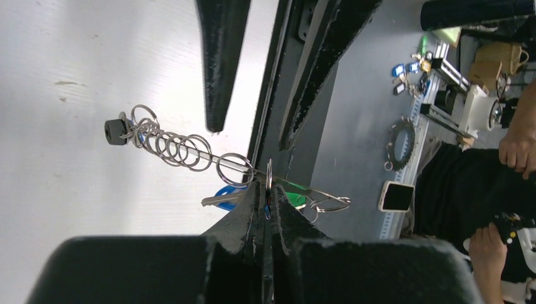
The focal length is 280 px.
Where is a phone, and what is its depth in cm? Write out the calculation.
Position in the image: (397, 192)
Endpoints: (393, 211), (399, 183)
Span in pixels = √((399 − 393)² + (211 − 183)²) = 29 px
Physical span ≈ 7.9 cm
Depth = focal length × physical span / span in pixels = 280 × 7.9 / 29 = 76.3 cm
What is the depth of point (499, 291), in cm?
71.5
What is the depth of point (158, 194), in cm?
34.9
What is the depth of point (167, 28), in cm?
31.8
